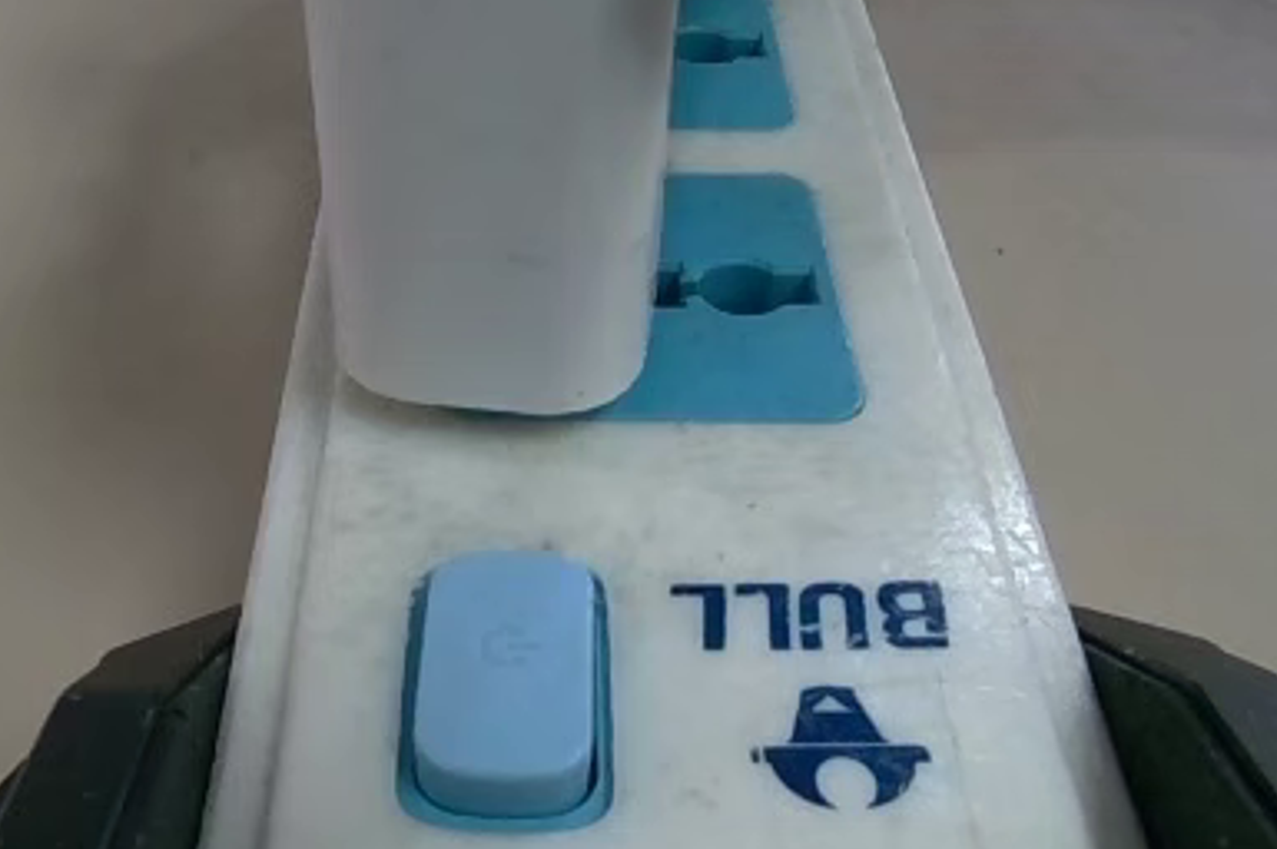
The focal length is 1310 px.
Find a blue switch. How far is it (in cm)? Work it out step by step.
Location: (502, 684)
Opposite edges: (403, 689), (608, 689)
Size in the image = 608 - 403 = 205 px
Physical size ≈ 1.3 cm
Distance from the camera = focal length * physical size / size in the image = 1310 * 1.3 / 205 = 8.3 cm
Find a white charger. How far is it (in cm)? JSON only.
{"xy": [475, 87], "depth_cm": 8.2}
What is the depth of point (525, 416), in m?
0.105
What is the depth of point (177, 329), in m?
0.156
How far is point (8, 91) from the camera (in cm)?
18.8
